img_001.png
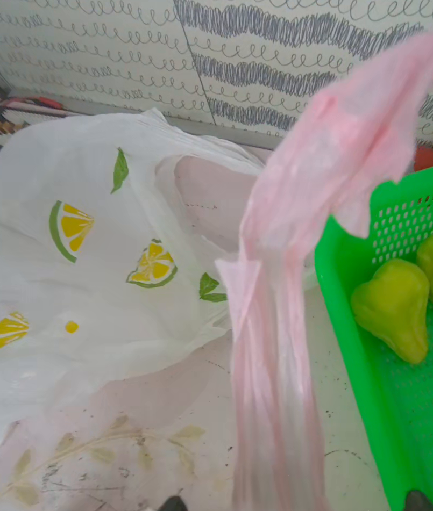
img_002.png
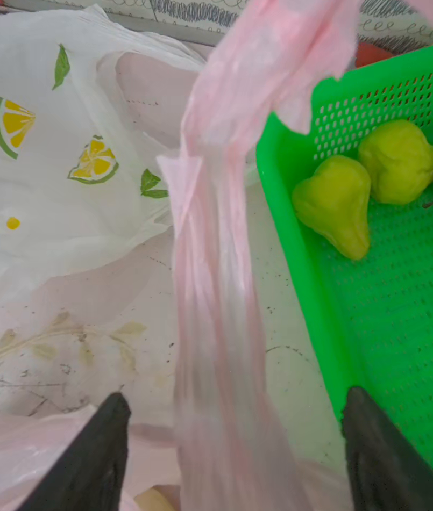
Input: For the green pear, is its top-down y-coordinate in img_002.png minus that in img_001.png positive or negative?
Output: negative
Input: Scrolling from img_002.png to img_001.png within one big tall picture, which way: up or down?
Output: up
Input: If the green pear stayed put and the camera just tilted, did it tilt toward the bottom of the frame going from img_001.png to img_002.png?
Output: yes
